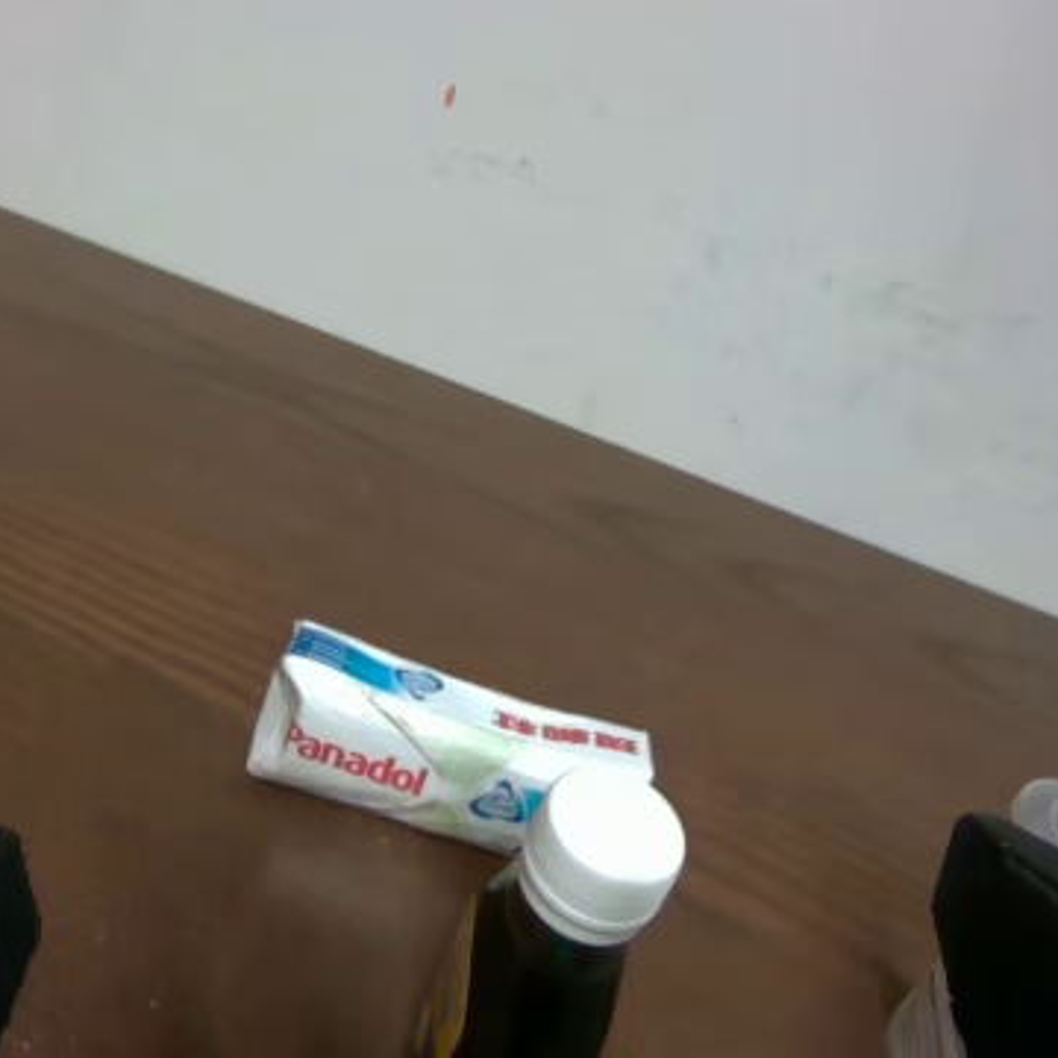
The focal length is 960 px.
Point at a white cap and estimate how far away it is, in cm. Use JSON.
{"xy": [603, 853], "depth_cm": 18.3}
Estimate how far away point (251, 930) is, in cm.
27.1
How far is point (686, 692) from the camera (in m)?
0.43
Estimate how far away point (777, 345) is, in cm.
57.5
